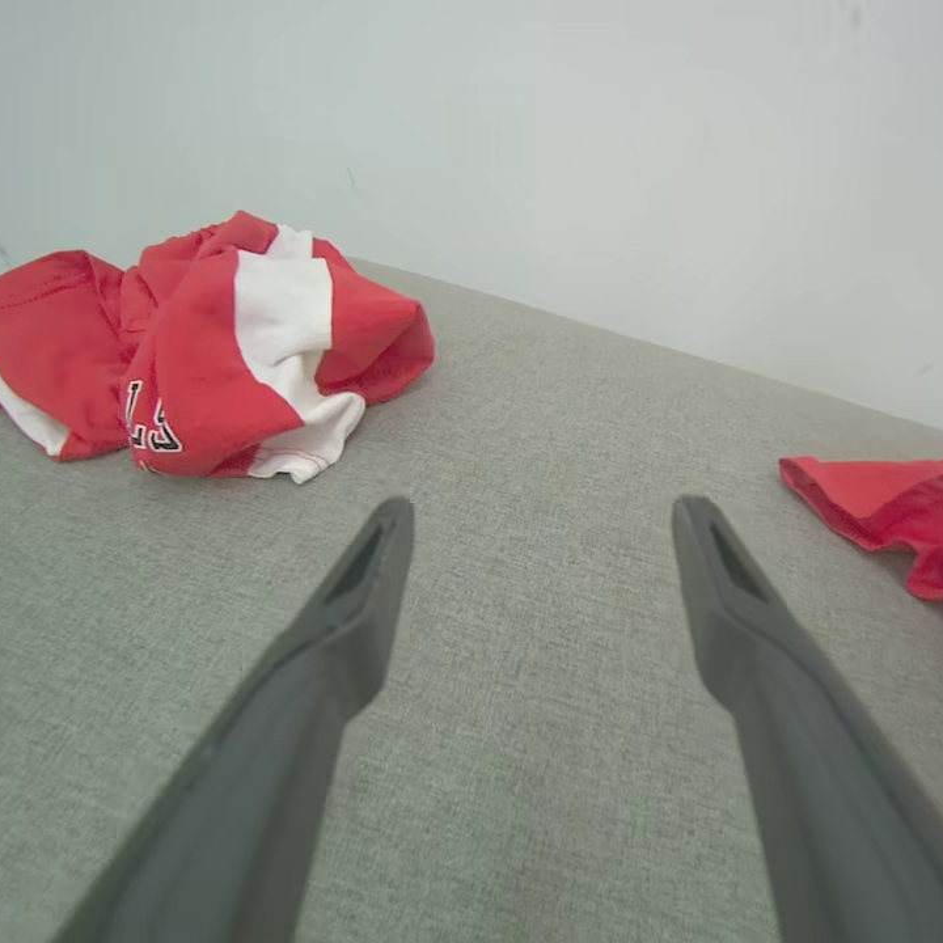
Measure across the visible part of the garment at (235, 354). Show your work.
Real size ~ 18.4 cm
Edge pixels: (0, 407), (423, 313)
Size in pixels = sqrt((423 - 0)**2 + (407 - 313)**2) = 433 px
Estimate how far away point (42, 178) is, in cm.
67.0
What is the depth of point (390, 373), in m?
0.31
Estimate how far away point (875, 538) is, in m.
0.28
